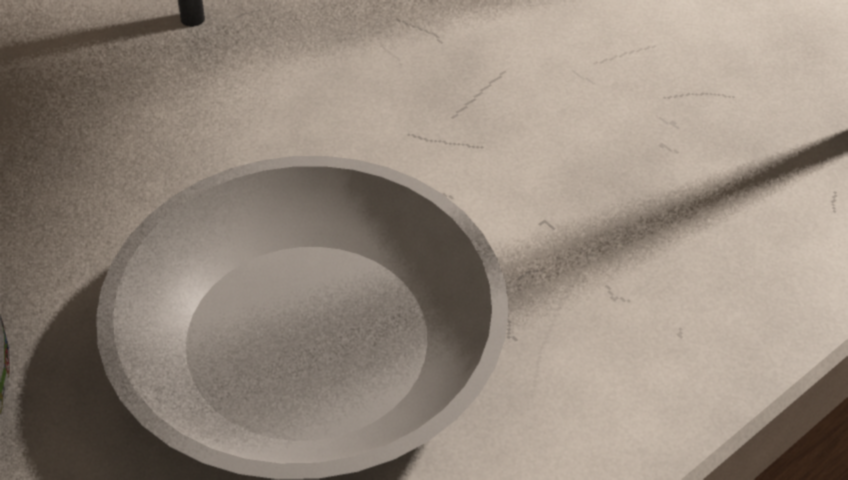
Estimate how far from the lens point (x=559, y=59) is. Use centimetres. Tell me briefly.
Answer: Point (x=559, y=59) sits 29.8 cm from the camera.
Can you measure point (x=410, y=37) to the bowl near (x=302, y=317), in centimetres? Use a full sentence.
Answer: Measured in 3D, the distance from point (x=410, y=37) to the bowl near (x=302, y=317) is 9.2 cm.
The bowl near (x=302, y=317) and point (x=529, y=89): which of them is farther from the lens? Use a full sentence.
Answer: Looking at the bowl near (x=302, y=317) and point (x=529, y=89), the one further back is point (x=529, y=89).
How far is point (x=559, y=59) away from point (x=284, y=93), in centimetres? Use a full sentence.
Answer: The real-world distance between point (x=559, y=59) and point (x=284, y=93) is approximately 6.7 cm.
the depth at point (x=325, y=395), in centimetres? Tell me briefly.
Answer: The camera's distance to point (x=325, y=395) comes out to 22.7 cm.
Estimate the distance between the camera and point (x=284, y=93). Use centimetres. Tell me briefly.
Answer: Point (x=284, y=93) sits 28.7 cm from the camera.
Let me check the distance from point (x=223, y=286) to point (x=391, y=15). Use centimetres. Tell me briefly.
Answer: From point (x=223, y=286) to point (x=391, y=15) it is 9.6 cm.
What's the spatial distance between point (x=325, y=395) and point (x=529, y=89), in centimetres? Tell me briefly.
Answer: The distance separating point (x=325, y=395) and point (x=529, y=89) is roughly 10.0 cm.
